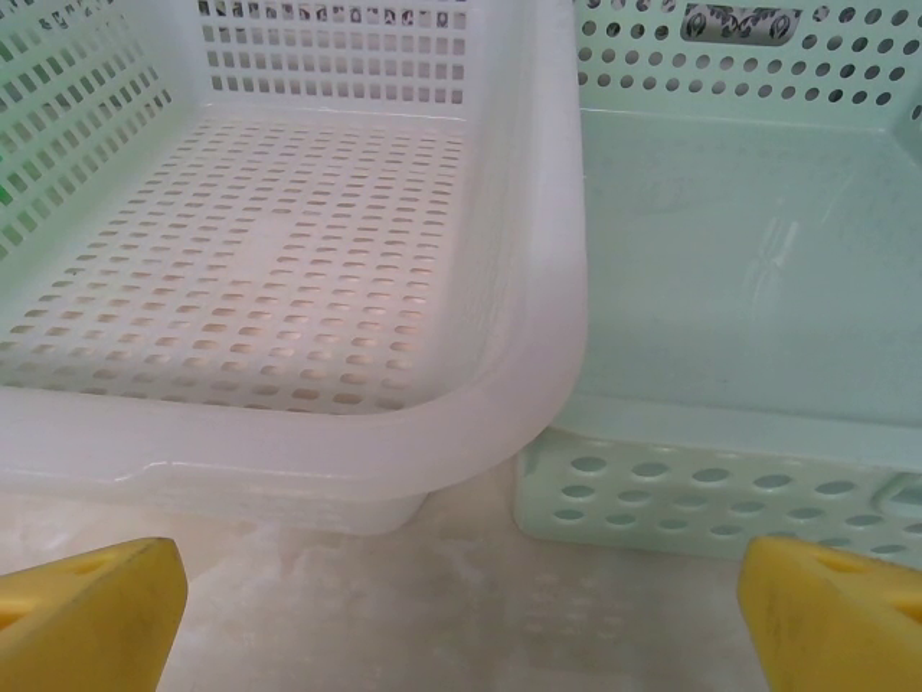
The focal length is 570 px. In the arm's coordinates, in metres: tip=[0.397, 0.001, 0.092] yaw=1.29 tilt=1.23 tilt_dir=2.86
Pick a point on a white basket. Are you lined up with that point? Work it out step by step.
White basket: pixel (290, 216)
Where the gripper would land if lowered straight down: below the image
Offset right in the image ≈ -0.090 m
Offset up in the image ≈ 0.220 m
Image right, in the arm's axes = (cos(yaw), sin(yaw)) = (cos(1.29), sin(1.29)) = (0.277, 0.961)
Image up, in the arm's axes = (-sin(yaw), cos(yaw)) = (-0.961, 0.277)
Move = offset right × image right + offset up × image up = -0.090 × (0.277, 0.961) + 0.220 × (-0.961, 0.277) = (-0.236, -0.026) m
Goal = tip + move = (0.397, 0.001) + (-0.236, -0.026) = (0.161, -0.025) m
Length of the move = √((-0.236)² + (-0.026)²) = 0.237 m
Lined up (within 0.02 m)? 0.237 ≥ 0.02, so no
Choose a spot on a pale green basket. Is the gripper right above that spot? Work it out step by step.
Pale green basket: pixel (798, 291)
Where the gripper would land if lowered straight down: below the image
Offset right in the image ≈ 0.161 m
Offset up in the image ≈ 0.168 m
Image right, in the arm's axes = (cos(yaw), sin(yaw)) = (cos(1.29), sin(1.29)) = (0.277, 0.961)
Image up, in the arm's axes = (-sin(yaw), cos(yaw)) = (-0.961, 0.277)
Move = offset right × image right + offset up × image up = 0.161 × (0.277, 0.961) + 0.168 × (-0.961, 0.277) = (-0.117, 0.201) m
Goal = tip + move = (0.397, 0.001) + (-0.117, 0.201) = (0.280, 0.202) m
Length of the move = √((-0.117)² + 0.201²) = 0.233 m
Lined up (within 0.02 m)? 0.233 ≥ 0.02, so no
